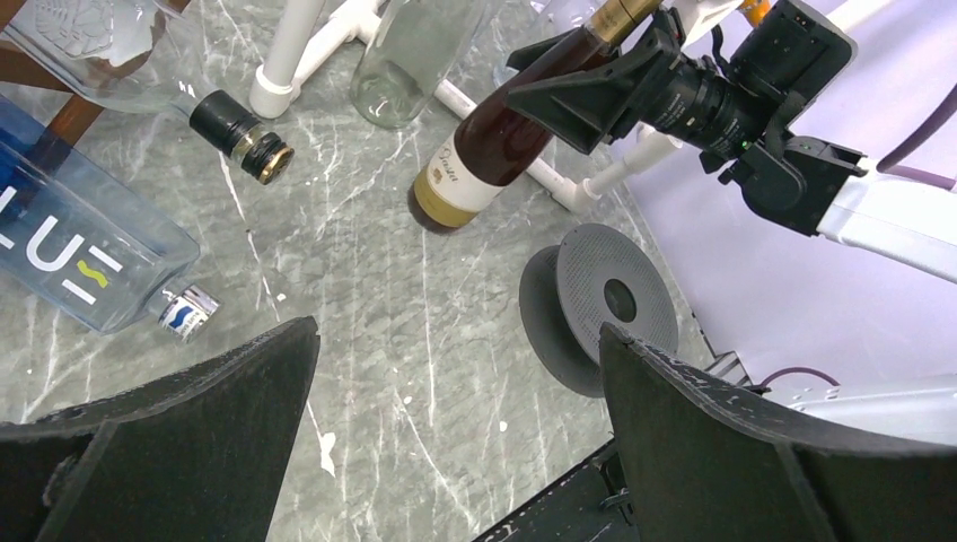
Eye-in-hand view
Prompt: Turning the picture a quarter turn clockwise, is the wine bottle at (493, 147) then above or below the blue-labelled bottle at (94, 248)?
Response: Below.

Prompt: In OpenGL-style texture coordinates with v = 0 at the bottom of the image, which has the smaller v, the wine bottle at (493, 147) or the blue-labelled bottle at (94, 248)?
Response: The blue-labelled bottle.

Prompt: Would the test x < width / 2 evaluate to true for the blue-labelled bottle at (94, 248)?
Response: Yes.

Prompt: For an observer way out past the wine bottle at (493, 147) and the blue-labelled bottle at (94, 248), facing the camera, which would be the background object, the blue-labelled bottle at (94, 248) or the wine bottle at (493, 147)?
Response: The blue-labelled bottle.

Prompt: Rebuilding this photo as paper cutout layers, should the blue-labelled bottle at (94, 248) be placed in front of the wine bottle at (493, 147)?
Response: Yes.

